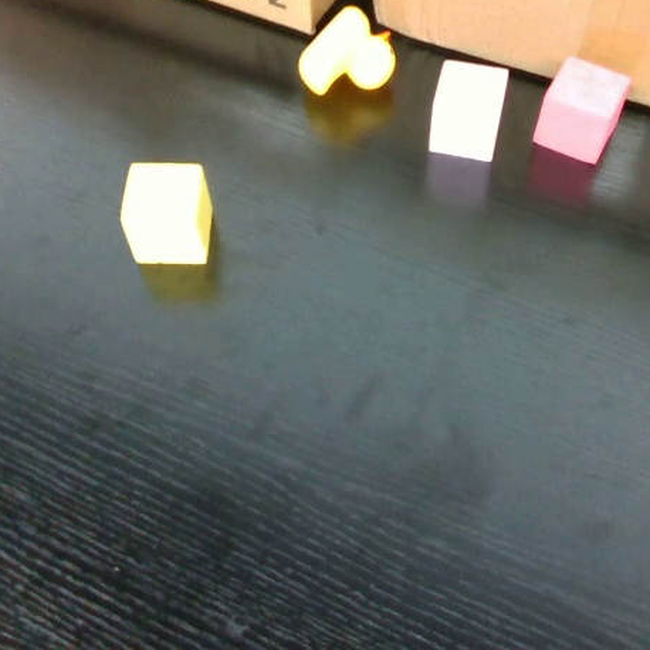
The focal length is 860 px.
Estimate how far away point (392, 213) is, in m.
0.46
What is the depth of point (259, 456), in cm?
38.0
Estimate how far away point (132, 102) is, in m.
0.49
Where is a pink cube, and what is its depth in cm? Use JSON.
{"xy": [584, 100], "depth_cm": 46.2}
